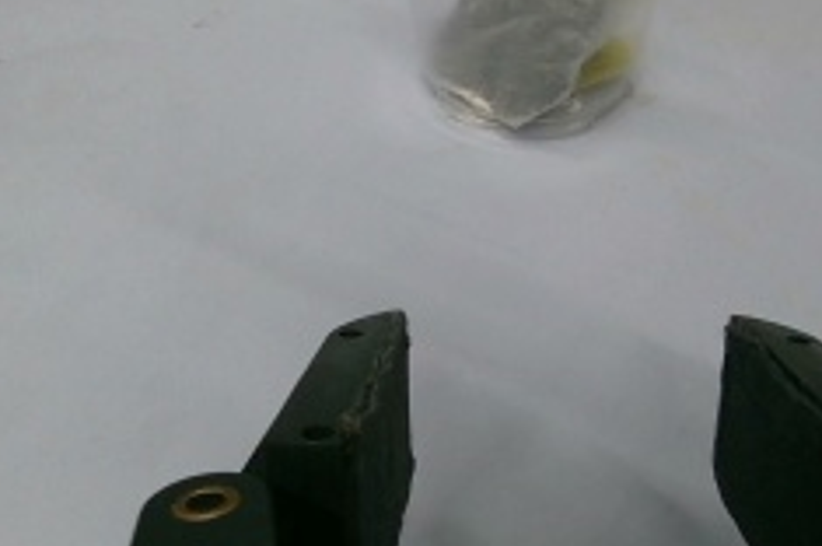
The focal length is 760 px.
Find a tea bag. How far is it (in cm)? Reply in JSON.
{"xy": [543, 29], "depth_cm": 15.1}
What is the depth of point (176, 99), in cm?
17.2
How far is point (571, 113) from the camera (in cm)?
16.1
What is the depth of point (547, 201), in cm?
15.4
